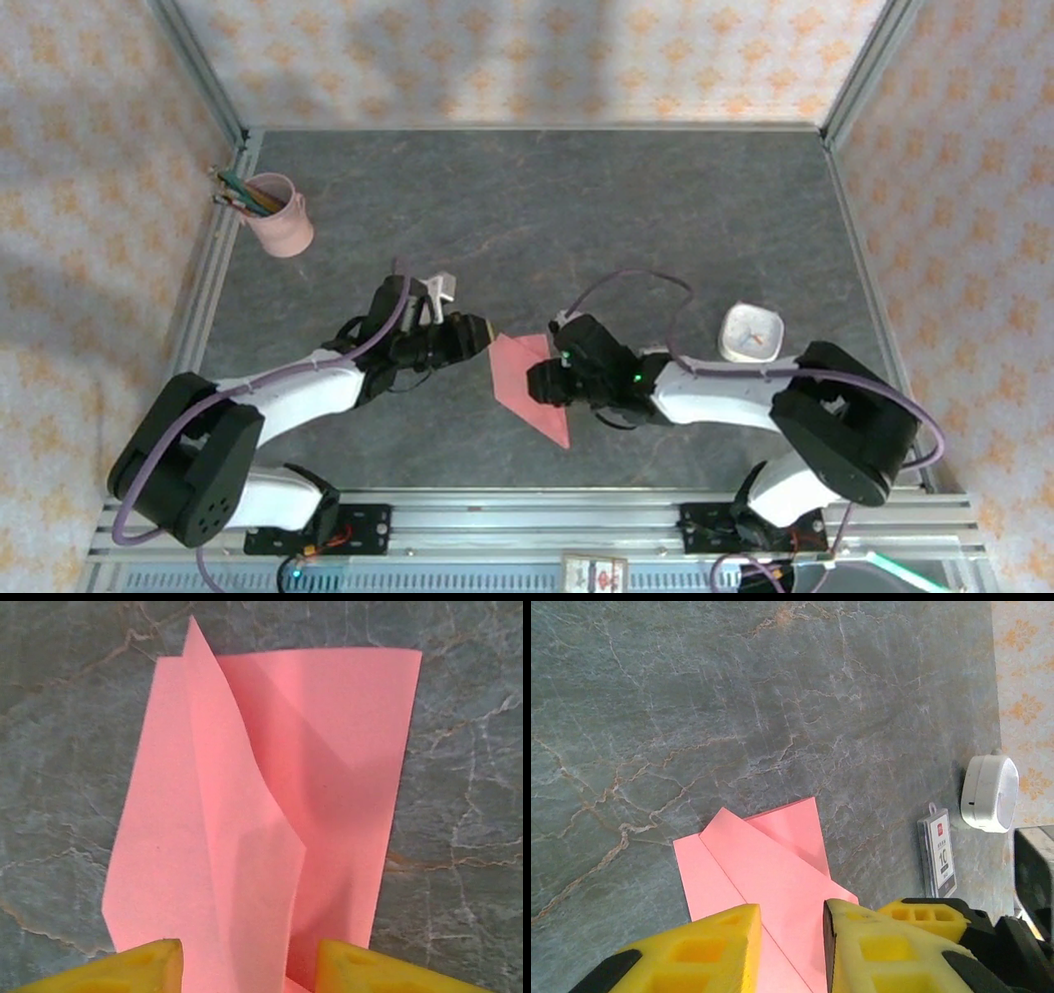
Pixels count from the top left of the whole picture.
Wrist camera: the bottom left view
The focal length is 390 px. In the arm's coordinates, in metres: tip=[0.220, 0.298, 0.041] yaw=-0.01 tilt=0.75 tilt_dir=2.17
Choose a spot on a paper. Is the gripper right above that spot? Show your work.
Paper: pixel (255, 795)
Spot straight below the gripper: (290, 941)
Gap right in the picture ~ -0.010 m
Gap up in the picture ~ 0.045 m
Picture right, in the arm's axes = (cos(yaw), sin(yaw)) = (cos(-0.01), sin(-0.01)) = (1.000, -0.010)
Picture up, in the arm's axes = (-sin(yaw), cos(yaw)) = (0.010, 1.000)
Move = gap right * picture right + gap up * picture up = -0.010 * (1.000, -0.010) + 0.045 * (0.010, 1.000) = (-0.010, 0.045) m
Target = tip + move = (0.220, 0.298) + (-0.010, 0.045) = (0.210, 0.343) m
Length of the move = sqrt((-0.010)**2 + 0.045**2) = 0.046 m
Lined up (within 0.02 m)? 0.046 >= 0.02, so no
